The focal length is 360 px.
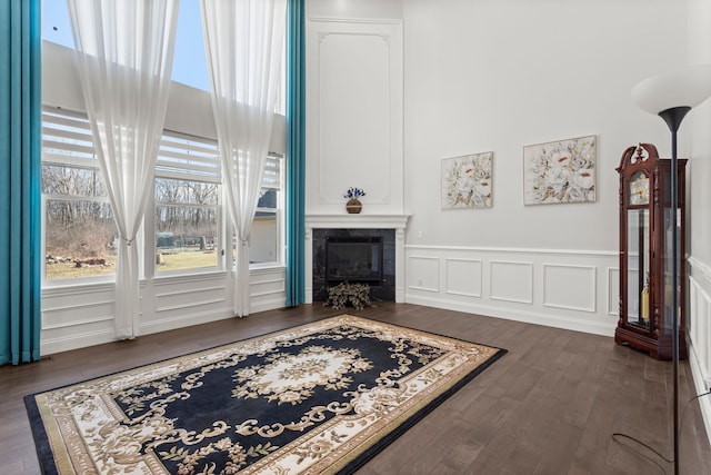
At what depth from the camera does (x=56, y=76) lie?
11.3ft

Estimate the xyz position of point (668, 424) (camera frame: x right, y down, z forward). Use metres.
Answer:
(1.88, 1.12, 2.18)

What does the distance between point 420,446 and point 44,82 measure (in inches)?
173

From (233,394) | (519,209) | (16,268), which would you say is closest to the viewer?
(233,394)

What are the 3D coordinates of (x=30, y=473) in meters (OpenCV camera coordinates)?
(-1.58, 1.14, 1.75)

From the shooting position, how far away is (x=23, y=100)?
3145mm

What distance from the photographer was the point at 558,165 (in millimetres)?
4320

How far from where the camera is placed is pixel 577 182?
164 inches

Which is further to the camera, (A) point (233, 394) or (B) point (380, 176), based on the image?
(B) point (380, 176)

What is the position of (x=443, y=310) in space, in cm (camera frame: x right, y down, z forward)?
(127, 105, 520)

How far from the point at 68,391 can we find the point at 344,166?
4.37 meters

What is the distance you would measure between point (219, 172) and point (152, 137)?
3.18 ft

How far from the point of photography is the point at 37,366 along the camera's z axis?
313cm

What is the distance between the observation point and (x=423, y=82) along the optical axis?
5.56 meters

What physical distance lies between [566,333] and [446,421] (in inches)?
102

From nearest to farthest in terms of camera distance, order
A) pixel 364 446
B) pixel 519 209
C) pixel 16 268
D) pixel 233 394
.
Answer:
1. pixel 364 446
2. pixel 233 394
3. pixel 16 268
4. pixel 519 209

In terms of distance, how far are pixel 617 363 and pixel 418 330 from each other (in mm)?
1863

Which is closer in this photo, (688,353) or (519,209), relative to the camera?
(688,353)

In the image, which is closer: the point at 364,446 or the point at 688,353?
the point at 364,446

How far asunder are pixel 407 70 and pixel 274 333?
4.42 meters

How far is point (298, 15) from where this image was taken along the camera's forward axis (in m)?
5.55

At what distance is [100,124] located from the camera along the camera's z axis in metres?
3.68

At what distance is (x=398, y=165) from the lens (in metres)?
5.78
